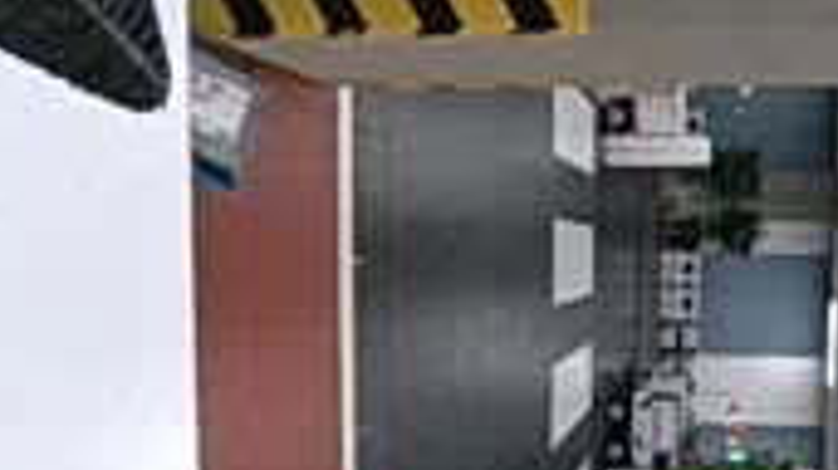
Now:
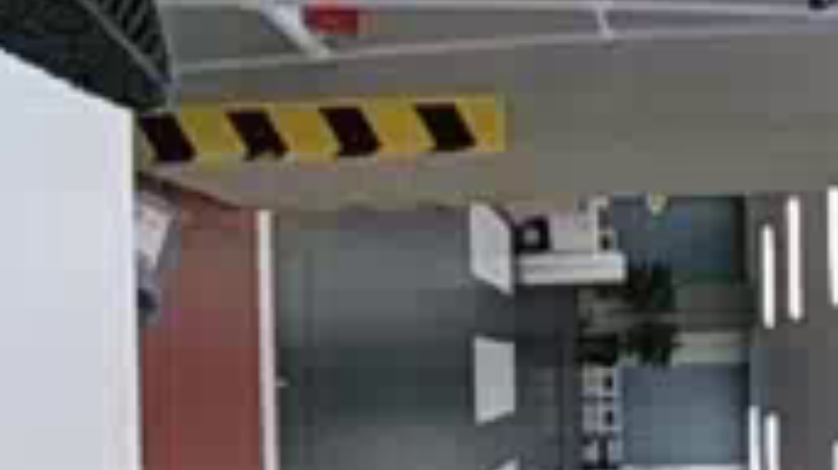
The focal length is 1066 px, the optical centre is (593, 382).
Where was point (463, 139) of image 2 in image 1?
[545, 21]
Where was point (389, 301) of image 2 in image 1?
[469, 180]
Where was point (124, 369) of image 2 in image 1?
[179, 279]
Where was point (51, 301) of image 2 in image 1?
[103, 213]
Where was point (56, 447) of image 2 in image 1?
[109, 359]
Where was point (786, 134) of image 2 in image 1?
out of view
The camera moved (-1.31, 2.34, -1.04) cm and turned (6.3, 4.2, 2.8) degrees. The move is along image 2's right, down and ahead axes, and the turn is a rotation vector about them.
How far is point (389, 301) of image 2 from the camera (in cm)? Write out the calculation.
Same point in image 1: (469, 180)
Lens distortion: small
With the camera's turn undone = (469, 180) rotated by (-6.3, -4.2, -2.8) degrees = (384, 306)
Parallax in x = 384 - 389 = -5 px, too small to triangulate
Depth: about 466.7 cm
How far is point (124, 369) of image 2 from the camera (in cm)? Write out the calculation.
Same point in image 1: (179, 279)
Lens distortion: small
With the camera's turn undone = (179, 279) rotated by (-6.3, -4.2, -2.8) degrees = (86, 418)
Parallax in y = 418 - 369 = 49 px
Pixels from centre = 418 - 382 = 36 px
Depth = (focal length * move down - pixels from centre * move ahead) / parallax = (1066 * 2.34 - 36 * (-1.04)) / 49 = (2494.44 - (-37.44)) / 49 = 2531.88 / 49 = 51.7 cm
